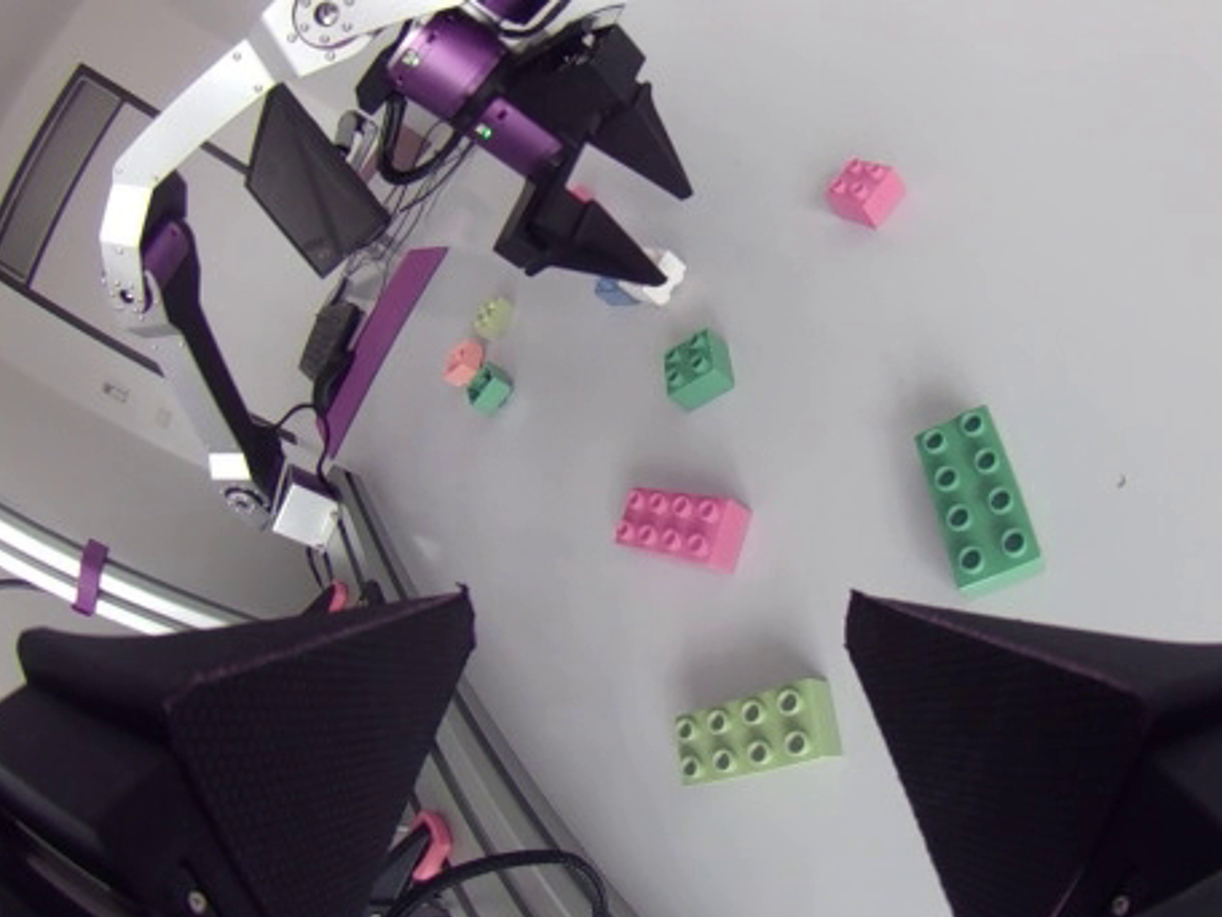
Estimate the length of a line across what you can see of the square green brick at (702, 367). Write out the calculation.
Actual size ≈ 3.7 cm
Endpoints: (667, 388), (727, 353)
Apparent size = √((727 - 667)² + (388 - 353)²) = 69 px
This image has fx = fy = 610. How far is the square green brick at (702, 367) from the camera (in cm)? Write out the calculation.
Distance = focal length × actual size / apparent size = 610 × 3.7 / 69 = 32.7 cm
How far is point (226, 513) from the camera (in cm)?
232.3
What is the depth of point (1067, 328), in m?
0.208
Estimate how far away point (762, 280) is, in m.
0.339
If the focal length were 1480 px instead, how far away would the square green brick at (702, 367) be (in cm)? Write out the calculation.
Distance = focal length × actual size / apparent size = 1480 × 3.7 / 69 = 79.4 cm
